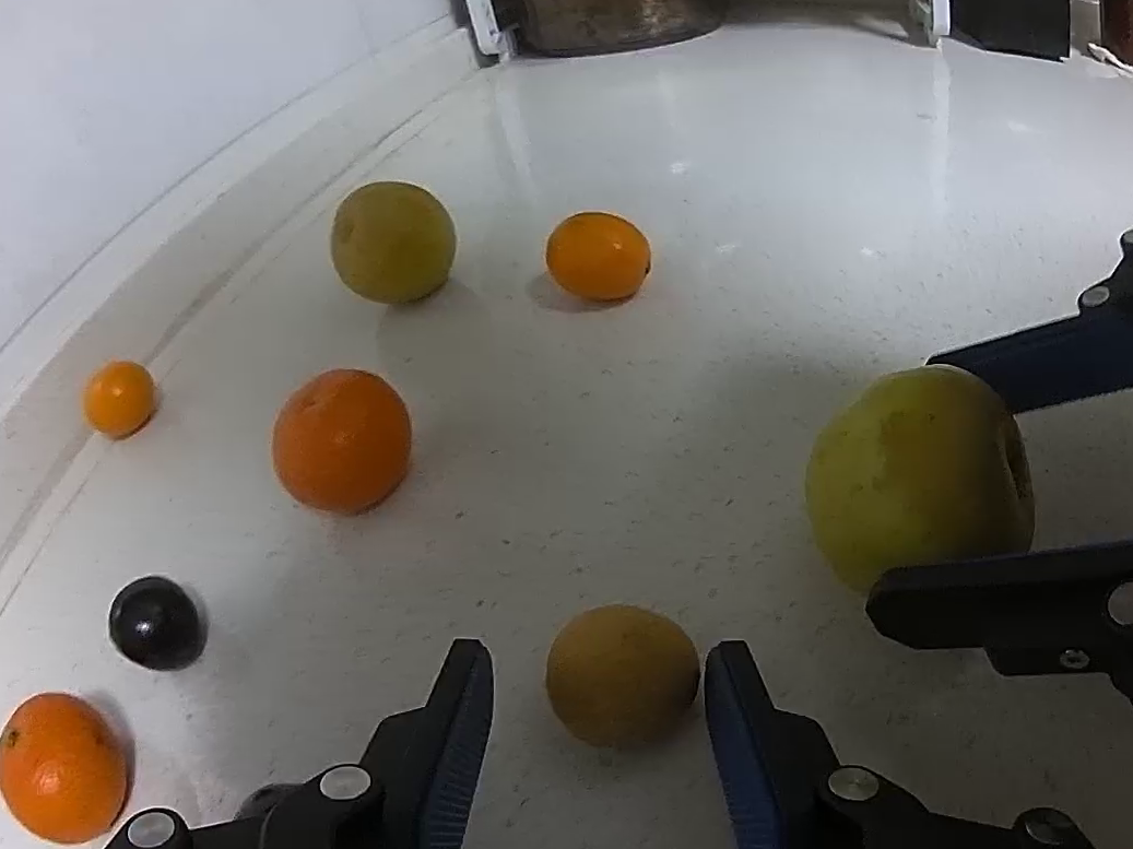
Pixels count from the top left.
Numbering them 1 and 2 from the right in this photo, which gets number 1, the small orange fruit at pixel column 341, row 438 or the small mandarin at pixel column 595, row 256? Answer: The small mandarin.
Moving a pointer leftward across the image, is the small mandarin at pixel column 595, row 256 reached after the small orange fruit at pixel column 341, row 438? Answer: No.
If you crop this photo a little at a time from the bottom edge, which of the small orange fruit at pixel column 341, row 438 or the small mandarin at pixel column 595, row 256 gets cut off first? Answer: The small orange fruit.
